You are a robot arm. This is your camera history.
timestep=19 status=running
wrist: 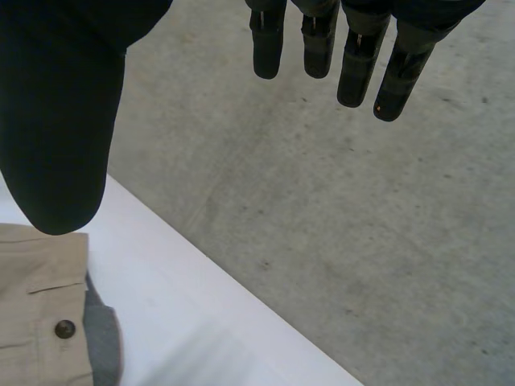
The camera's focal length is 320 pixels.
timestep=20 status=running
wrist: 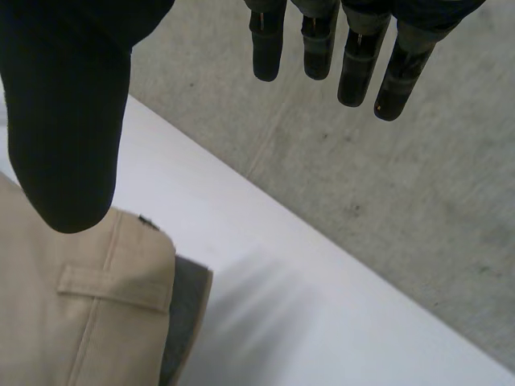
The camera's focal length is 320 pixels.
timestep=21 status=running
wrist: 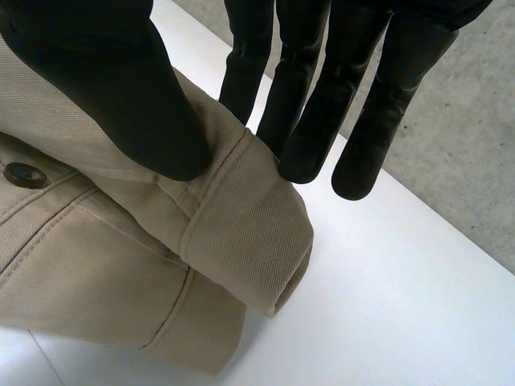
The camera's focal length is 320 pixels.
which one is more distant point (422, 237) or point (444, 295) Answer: point (422, 237)
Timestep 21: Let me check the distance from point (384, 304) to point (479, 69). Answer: around 14.5 inches
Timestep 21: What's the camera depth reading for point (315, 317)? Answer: around 12.8 inches
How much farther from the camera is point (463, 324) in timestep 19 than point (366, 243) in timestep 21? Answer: 7.3 inches
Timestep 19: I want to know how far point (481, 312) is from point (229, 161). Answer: around 23.3 inches
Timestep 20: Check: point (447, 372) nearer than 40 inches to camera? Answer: yes
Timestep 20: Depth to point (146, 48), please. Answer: around 28.5 inches
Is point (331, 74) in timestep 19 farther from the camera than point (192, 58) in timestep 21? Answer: yes
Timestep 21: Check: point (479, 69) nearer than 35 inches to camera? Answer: yes
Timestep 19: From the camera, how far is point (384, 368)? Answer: around 25.6 inches
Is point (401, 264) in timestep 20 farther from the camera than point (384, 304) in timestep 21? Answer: yes
